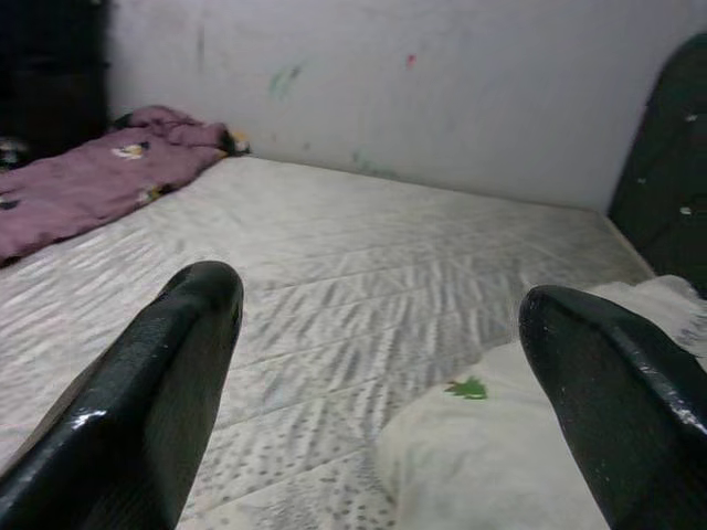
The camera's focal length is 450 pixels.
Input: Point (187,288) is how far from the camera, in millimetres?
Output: 82 millimetres
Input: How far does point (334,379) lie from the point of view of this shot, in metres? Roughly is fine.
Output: 0.65 metres
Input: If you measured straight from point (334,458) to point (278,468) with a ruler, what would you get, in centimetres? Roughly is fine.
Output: 7 centimetres
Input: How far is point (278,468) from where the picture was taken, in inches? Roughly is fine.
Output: 20 inches
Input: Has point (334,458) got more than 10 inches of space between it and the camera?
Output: Yes
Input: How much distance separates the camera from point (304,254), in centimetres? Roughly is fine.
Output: 99 centimetres
